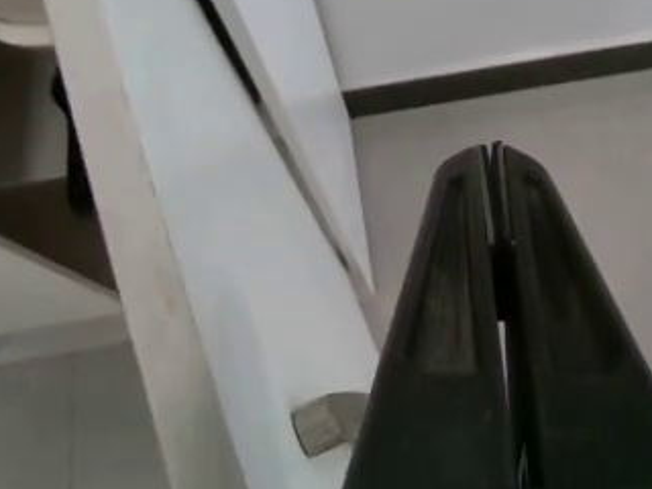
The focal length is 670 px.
distance from camera to the point at x=359, y=21: 81.4 cm
distance from camera to the point at x=648, y=76: 92.2 cm
distance from camera to the point at x=384, y=66: 90.3 cm
distance from camera to the point at x=406, y=7: 79.3 cm
distance from camera to the point at x=33, y=447: 98.6 cm
